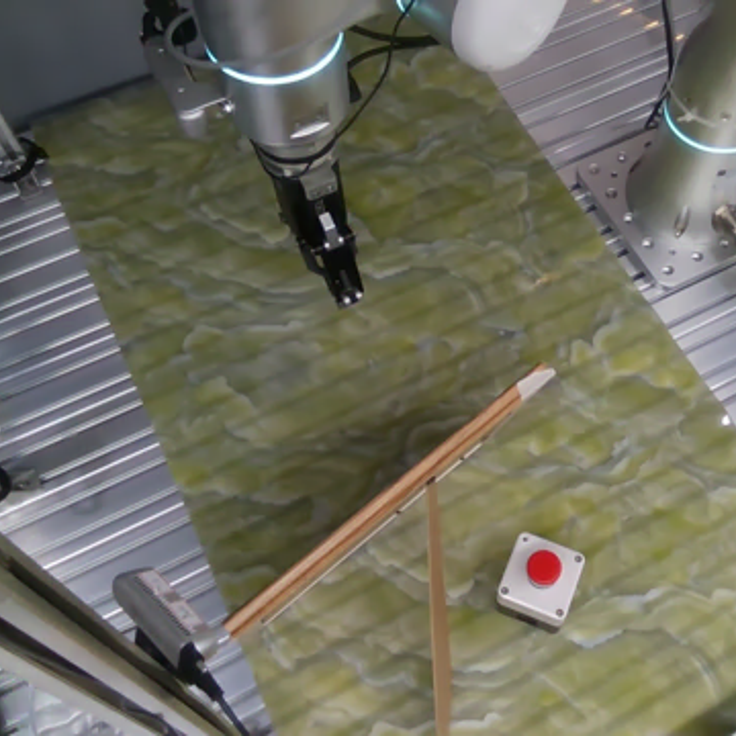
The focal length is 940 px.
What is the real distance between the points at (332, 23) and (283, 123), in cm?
8.7
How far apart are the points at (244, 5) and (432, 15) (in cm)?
12.3
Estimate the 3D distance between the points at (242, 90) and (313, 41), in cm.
7.2
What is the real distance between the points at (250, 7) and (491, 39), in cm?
15.9
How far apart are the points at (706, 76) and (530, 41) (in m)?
0.41
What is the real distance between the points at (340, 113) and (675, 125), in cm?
48.6
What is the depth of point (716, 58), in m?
0.98
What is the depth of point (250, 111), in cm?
70.9
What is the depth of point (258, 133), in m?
0.73
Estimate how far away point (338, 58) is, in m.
0.71
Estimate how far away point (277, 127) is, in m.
0.72
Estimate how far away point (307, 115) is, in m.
0.72
